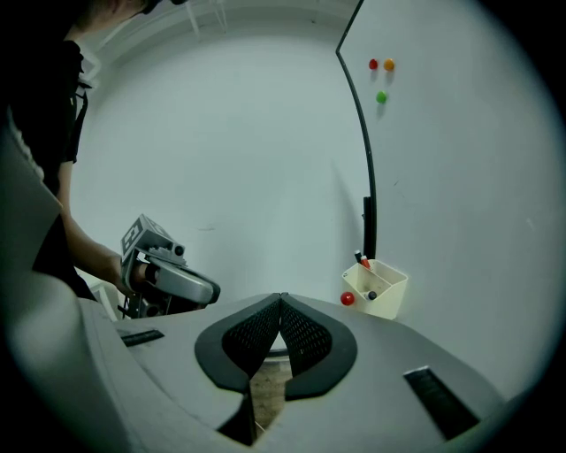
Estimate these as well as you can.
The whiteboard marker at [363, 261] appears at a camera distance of 289 mm.
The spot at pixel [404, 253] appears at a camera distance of 214 mm.
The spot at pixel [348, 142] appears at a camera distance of 712 mm.
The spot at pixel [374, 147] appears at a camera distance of 264 mm.
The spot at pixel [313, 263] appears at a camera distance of 762 mm.
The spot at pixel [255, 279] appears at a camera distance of 736 mm.
